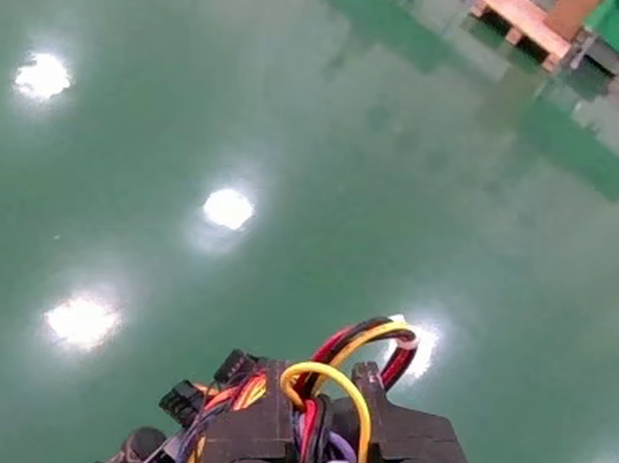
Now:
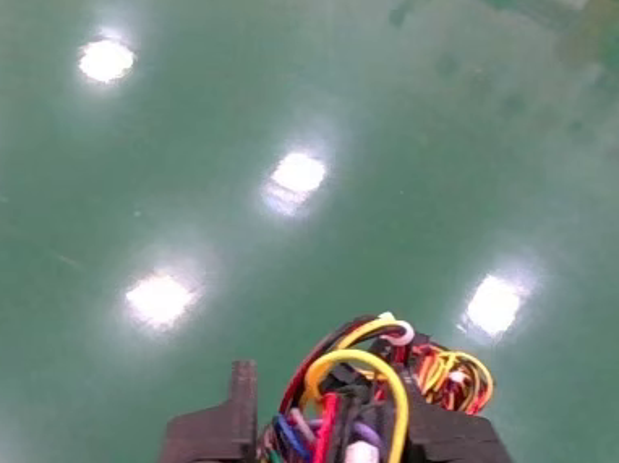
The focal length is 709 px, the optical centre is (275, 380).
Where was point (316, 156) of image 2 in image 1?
[243, 195]
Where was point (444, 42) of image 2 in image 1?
[371, 99]
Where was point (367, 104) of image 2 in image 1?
[293, 150]
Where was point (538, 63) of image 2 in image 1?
[457, 127]
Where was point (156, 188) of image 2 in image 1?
[80, 213]
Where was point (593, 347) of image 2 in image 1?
[490, 394]
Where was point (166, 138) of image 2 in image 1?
[93, 165]
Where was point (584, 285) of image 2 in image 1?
[485, 336]
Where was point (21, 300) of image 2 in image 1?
out of view
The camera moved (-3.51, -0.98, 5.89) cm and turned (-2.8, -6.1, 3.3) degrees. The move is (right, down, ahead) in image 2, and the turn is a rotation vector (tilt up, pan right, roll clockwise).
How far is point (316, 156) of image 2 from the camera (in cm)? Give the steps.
Match in image 1: (243, 195)
Lens distortion: small
With the camera's turn undone = (243, 195) rotated by (2.8, 6.1, -3.3) degrees = (307, 157)
Shift in x = 307 - 316 = -9 px, too small to triangulate
Depth ~ 230.9 cm
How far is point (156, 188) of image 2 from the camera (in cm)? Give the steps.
Match in image 1: (80, 213)
Lens distortion: small
With the camera's turn undone = (80, 213) rotated by (2.8, 6.1, -3.3) degrees = (147, 190)
Shift in x = 147 - 156 = -9 px, too small to triangulate
Depth ~ 194.0 cm
